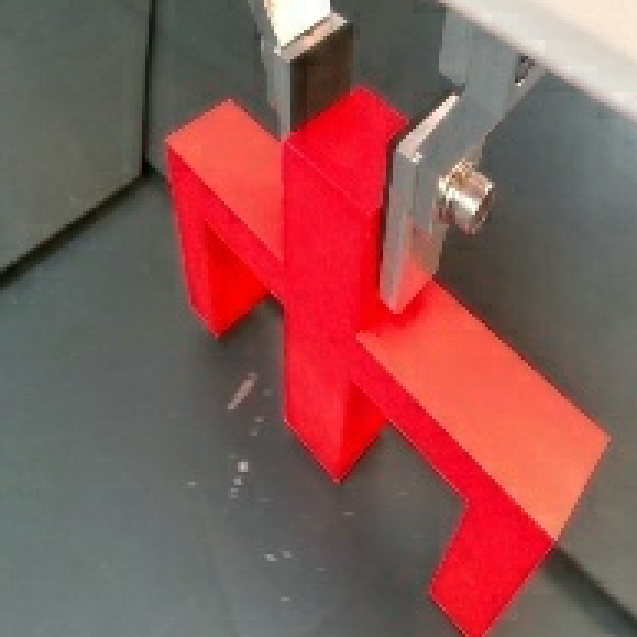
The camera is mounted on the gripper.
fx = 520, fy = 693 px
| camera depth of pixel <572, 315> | 0.184 m |
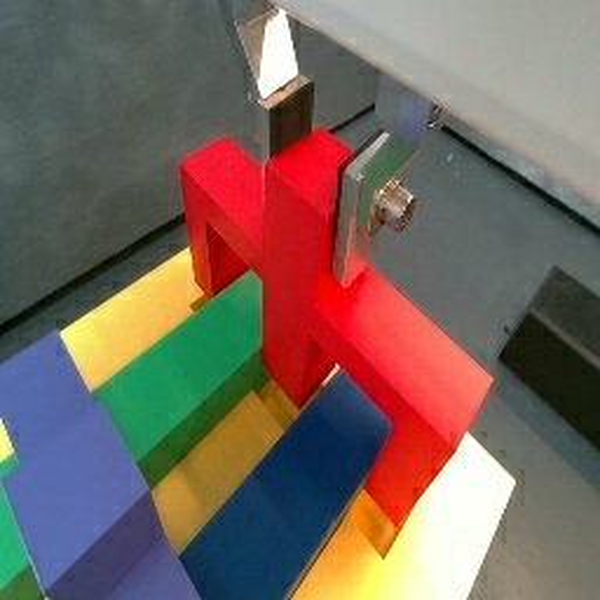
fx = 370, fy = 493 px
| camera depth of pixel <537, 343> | 0.286 m |
